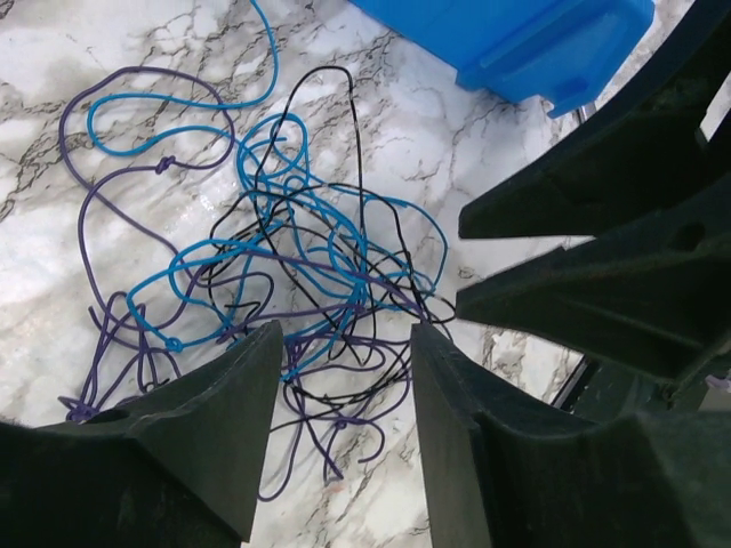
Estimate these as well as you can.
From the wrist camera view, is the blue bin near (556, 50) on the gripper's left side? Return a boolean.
False
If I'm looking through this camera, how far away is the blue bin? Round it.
About 10 inches
